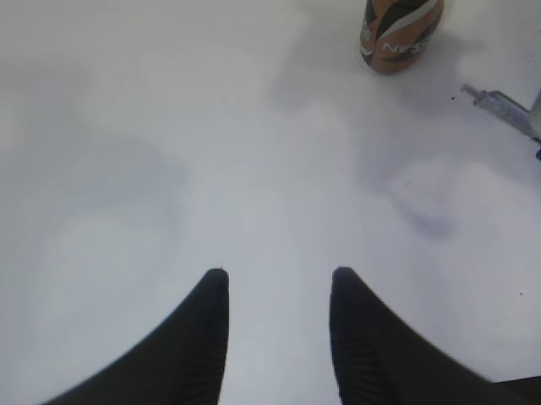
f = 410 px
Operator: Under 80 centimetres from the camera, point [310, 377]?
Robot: yes
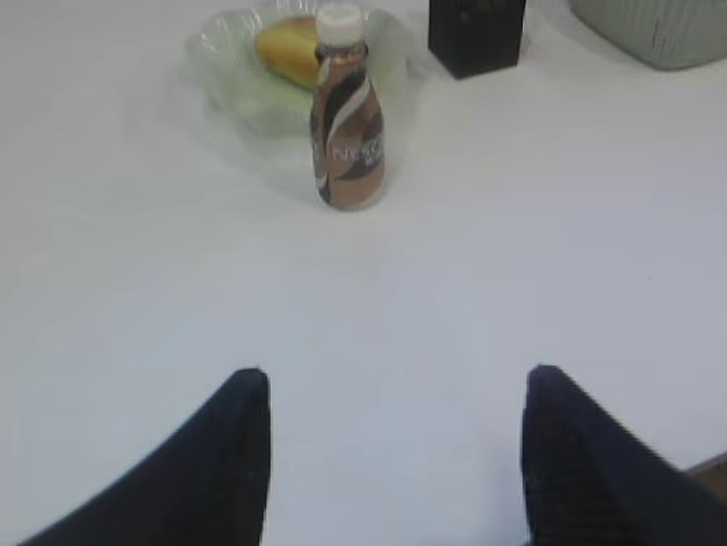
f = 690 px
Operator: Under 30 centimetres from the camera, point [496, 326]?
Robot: no
